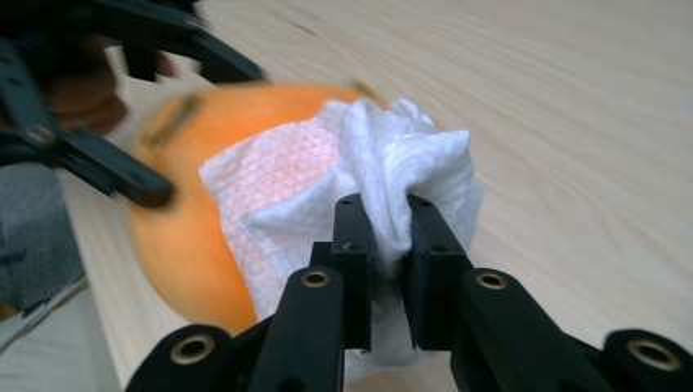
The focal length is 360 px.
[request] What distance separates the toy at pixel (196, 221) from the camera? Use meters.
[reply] around 0.116 m
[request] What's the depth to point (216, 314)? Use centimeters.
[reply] around 10.4 cm
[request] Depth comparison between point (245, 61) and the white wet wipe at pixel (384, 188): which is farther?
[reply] point (245, 61)
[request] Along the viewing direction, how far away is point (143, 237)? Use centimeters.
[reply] around 12.9 cm
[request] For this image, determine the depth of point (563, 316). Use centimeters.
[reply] around 16.6 cm
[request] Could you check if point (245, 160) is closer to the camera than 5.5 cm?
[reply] nope
